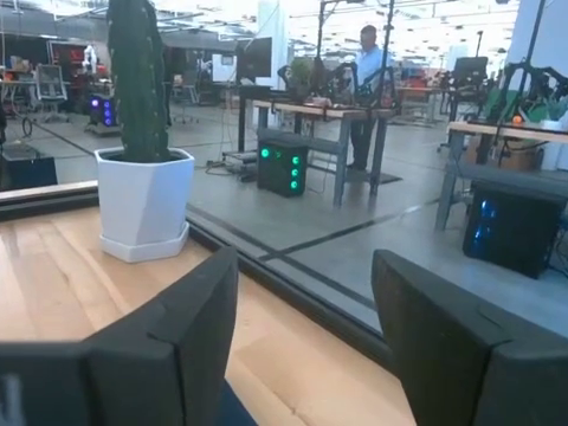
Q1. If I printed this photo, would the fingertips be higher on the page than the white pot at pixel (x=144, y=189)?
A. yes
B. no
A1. B

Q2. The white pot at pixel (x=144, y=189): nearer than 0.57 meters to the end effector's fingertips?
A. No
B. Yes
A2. B

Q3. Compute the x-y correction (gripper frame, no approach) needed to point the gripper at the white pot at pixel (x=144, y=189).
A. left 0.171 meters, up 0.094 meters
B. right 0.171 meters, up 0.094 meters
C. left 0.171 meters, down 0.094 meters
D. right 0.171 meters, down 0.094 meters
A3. C

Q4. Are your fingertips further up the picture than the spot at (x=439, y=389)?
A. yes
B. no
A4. A

